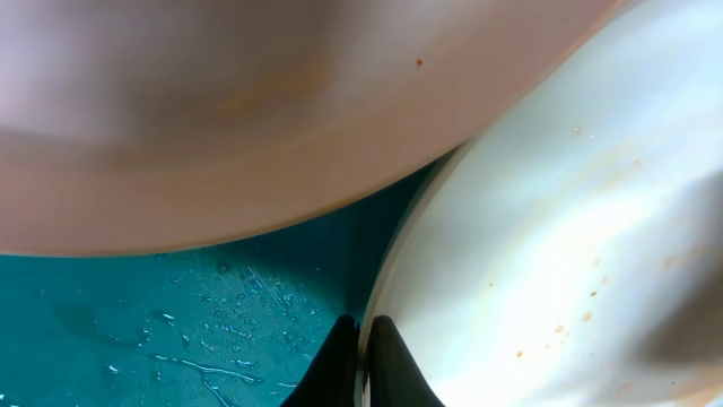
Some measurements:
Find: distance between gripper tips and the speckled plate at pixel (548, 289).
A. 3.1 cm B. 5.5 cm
B
